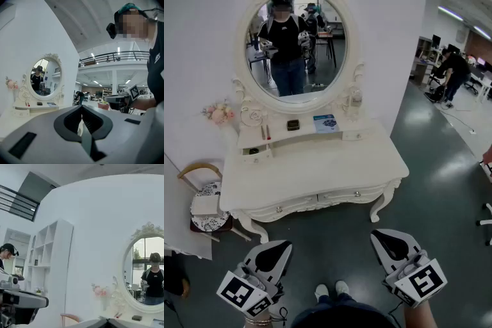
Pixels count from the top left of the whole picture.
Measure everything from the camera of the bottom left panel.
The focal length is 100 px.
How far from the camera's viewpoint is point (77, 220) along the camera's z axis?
153.3 centimetres

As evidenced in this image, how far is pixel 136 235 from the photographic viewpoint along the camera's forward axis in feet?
2.513

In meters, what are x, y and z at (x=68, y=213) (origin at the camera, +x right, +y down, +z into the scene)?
(-0.237, -0.550, 1.812)

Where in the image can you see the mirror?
[153, 274]

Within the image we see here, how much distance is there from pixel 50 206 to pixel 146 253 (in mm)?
2583

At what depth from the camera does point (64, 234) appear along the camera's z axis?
4.766ft

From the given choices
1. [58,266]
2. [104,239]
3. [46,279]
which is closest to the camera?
[104,239]

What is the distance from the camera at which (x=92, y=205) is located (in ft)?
4.614

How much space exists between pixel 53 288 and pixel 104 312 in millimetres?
709

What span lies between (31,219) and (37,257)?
235.4cm

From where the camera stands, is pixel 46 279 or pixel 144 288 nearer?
pixel 144 288

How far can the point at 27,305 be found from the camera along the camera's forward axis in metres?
0.198

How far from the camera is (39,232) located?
1.864 m

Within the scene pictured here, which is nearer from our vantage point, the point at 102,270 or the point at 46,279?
the point at 102,270

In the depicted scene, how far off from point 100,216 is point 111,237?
0.352 metres

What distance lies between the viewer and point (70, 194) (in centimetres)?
205.5

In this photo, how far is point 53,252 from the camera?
130.0 cm

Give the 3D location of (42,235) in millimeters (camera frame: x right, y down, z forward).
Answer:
(-696, -200, 1856)
